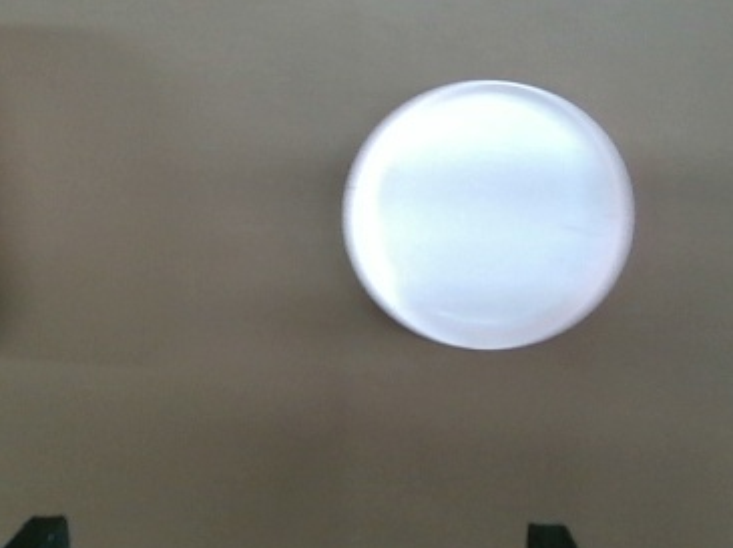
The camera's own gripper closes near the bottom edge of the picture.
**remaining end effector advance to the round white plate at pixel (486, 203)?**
37.9 cm

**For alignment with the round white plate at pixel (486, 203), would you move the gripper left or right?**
right

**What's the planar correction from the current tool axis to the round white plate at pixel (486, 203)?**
10.4 cm right, 5.4 cm up

